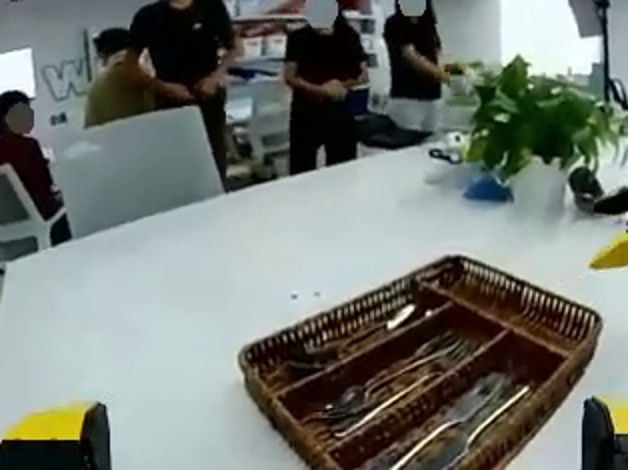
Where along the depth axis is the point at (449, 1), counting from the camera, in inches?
209 in.
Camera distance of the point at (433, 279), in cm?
59 cm.
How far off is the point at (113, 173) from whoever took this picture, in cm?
103 cm.
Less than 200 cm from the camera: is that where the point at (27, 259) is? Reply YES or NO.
YES.
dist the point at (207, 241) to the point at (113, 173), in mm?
396 mm.
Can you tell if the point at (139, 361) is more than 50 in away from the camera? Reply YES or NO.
NO.
